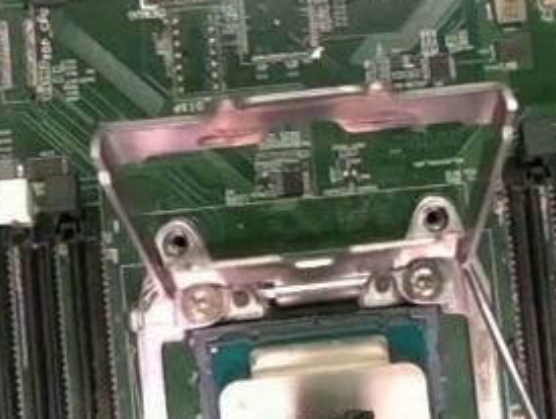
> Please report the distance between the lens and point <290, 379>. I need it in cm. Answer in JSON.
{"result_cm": 16.8}
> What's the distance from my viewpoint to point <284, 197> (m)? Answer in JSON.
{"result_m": 0.175}
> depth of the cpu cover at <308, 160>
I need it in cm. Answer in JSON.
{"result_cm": 17.4}
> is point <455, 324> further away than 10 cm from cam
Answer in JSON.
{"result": true}
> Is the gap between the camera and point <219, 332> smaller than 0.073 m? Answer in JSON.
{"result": false}
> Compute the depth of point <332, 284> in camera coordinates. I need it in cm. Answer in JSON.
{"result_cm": 17.1}
